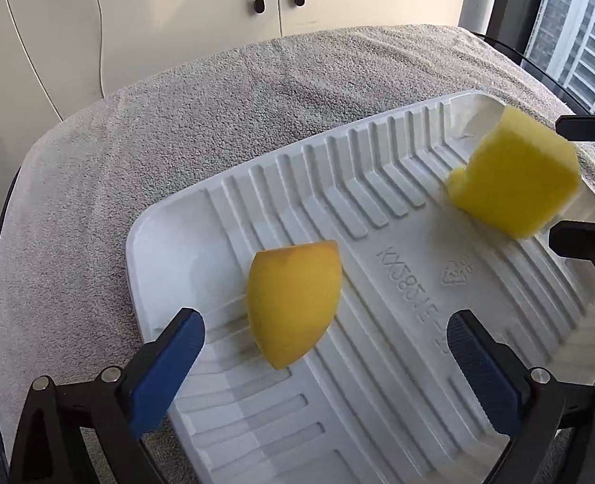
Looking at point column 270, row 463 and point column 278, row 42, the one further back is point column 278, row 42.
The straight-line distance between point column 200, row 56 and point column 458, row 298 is 442 millimeters.
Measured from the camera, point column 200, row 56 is 357 millimeters away.
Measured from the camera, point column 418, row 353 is 123 millimeters away.
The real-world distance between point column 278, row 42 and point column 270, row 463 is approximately 386 millimeters.
